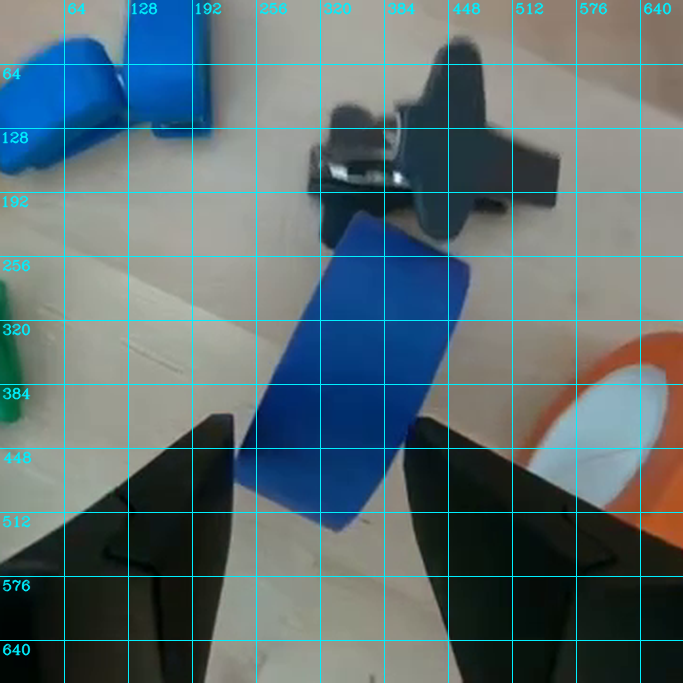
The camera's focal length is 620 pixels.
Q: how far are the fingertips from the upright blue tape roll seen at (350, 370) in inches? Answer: 0.7 in
